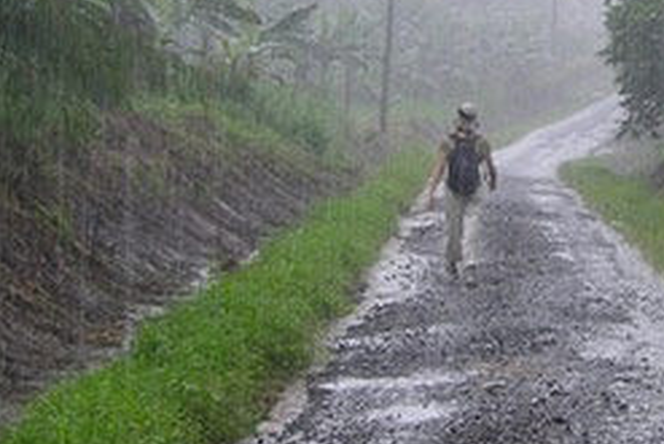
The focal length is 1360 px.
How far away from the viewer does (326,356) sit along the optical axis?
10805 mm

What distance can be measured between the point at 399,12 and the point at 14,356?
4773 cm

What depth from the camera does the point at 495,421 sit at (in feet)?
27.0

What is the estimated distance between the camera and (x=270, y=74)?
31.7 meters

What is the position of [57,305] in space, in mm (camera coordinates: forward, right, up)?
(11548, -2222, -683)

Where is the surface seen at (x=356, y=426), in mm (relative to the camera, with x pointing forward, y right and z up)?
(8351, 152, -1248)

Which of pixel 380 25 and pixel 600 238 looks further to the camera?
pixel 380 25

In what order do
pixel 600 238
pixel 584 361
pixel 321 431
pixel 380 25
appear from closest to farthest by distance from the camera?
1. pixel 321 431
2. pixel 584 361
3. pixel 600 238
4. pixel 380 25

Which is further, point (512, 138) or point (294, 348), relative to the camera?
point (512, 138)

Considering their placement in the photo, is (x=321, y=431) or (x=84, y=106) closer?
(x=321, y=431)

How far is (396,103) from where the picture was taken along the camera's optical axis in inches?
2045

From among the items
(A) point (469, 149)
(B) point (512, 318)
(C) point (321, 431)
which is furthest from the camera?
(A) point (469, 149)

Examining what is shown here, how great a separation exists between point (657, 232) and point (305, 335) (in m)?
9.72

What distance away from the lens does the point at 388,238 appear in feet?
63.5

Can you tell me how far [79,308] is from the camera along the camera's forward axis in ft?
38.8

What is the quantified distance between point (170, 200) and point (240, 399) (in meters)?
8.55

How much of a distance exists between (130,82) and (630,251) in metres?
7.78

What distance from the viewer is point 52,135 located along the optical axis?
13747 mm

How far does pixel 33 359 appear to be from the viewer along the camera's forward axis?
1010cm

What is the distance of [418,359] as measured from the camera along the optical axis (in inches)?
408

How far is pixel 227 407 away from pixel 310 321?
3.22m

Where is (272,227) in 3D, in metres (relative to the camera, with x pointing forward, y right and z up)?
(19.86, -0.83, -0.08)

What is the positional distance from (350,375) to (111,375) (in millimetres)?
1924
